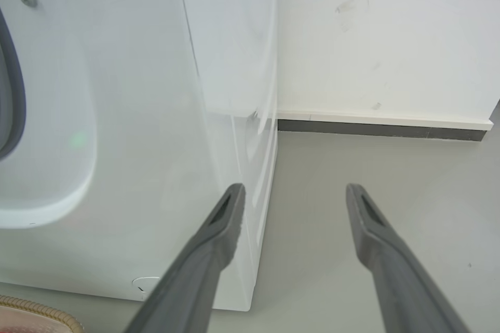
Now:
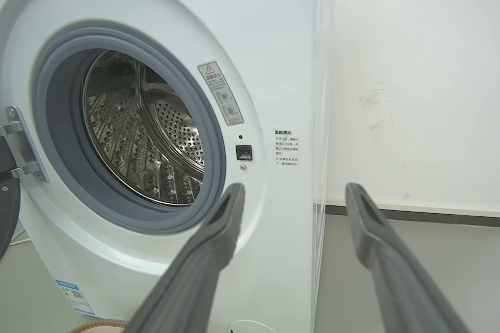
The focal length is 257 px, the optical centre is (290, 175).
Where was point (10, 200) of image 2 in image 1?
out of view
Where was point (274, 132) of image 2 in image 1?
out of view
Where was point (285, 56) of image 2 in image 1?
out of view
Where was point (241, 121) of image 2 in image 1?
out of view
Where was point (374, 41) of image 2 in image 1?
out of view
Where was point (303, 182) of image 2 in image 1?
[165, 26]
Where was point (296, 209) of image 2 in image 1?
[169, 99]
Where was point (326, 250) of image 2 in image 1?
[278, 172]
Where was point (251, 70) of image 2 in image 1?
out of view
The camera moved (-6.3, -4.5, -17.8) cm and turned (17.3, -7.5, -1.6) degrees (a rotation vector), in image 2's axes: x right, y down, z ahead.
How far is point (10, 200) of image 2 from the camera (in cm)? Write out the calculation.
Match in image 1: out of view, so can't triangulate
Depth by eye ≈ 42.2 cm
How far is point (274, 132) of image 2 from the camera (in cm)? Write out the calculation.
Match in image 1: out of view, so can't triangulate
Depth by eye ≈ 31.8 cm
